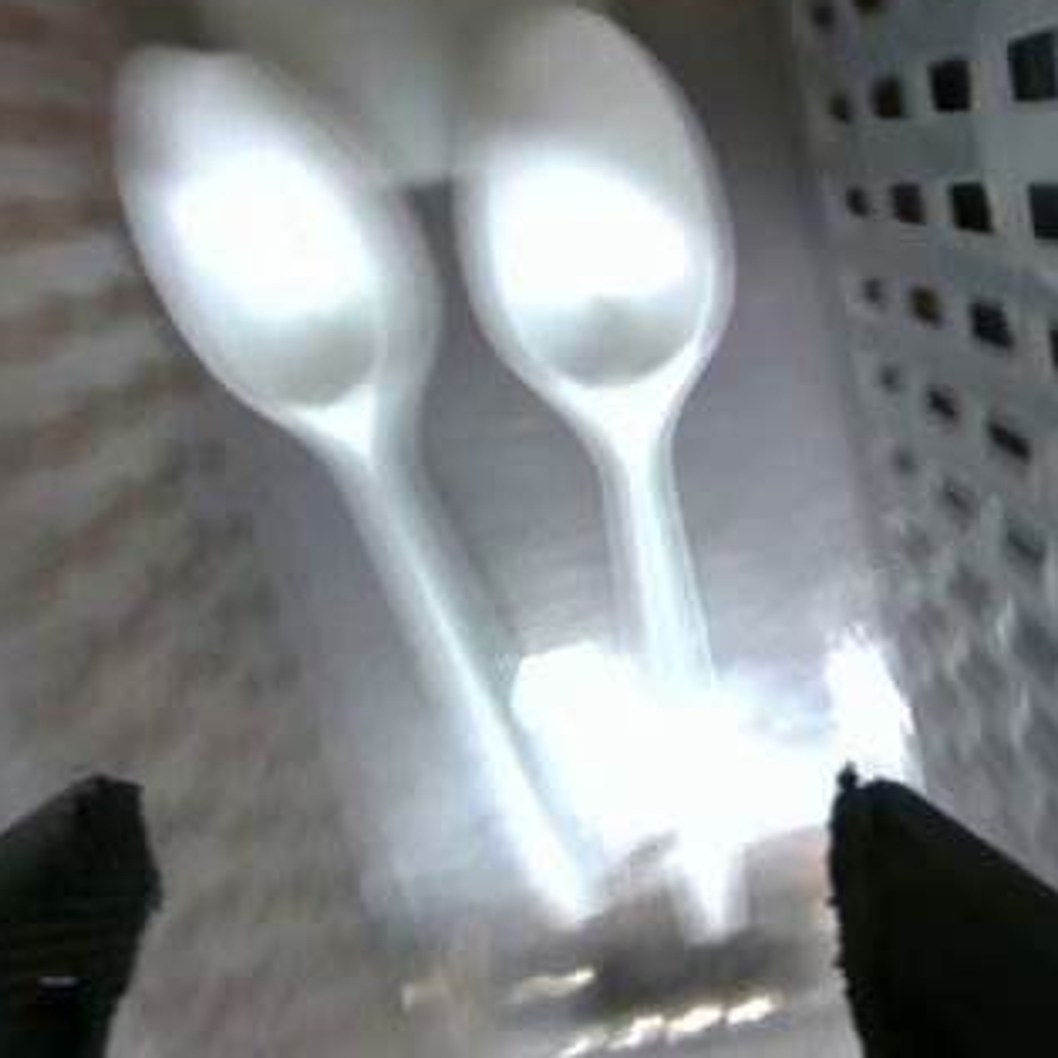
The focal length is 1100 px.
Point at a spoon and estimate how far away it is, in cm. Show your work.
Position in the image: (591, 200)
Opposite edges: (565, 7), (651, 689)
Span in pixels = √((651 - 565)² + (689 - 7)²) = 687 px
Real span ≈ 11.8 cm
Depth = focal length · real span / span in pixels = 1100 · 11.8 / 687 = 18.9 cm
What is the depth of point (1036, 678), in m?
0.140
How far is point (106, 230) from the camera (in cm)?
18.9
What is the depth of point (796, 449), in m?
0.187
